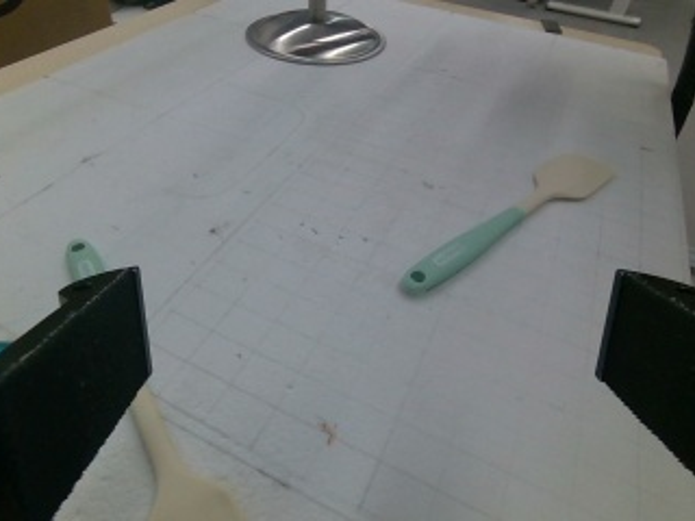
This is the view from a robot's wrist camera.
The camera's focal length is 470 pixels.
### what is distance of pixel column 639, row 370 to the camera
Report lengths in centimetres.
approximately 7.7 centimetres

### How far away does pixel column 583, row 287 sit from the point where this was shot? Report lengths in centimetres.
approximately 26.7 centimetres

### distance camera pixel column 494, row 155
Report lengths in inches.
approximately 14.2 inches

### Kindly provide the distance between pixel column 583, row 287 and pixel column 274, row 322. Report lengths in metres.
approximately 0.171 metres

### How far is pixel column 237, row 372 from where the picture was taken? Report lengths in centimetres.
approximately 20.9 centimetres

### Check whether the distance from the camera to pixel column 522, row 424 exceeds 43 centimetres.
nope

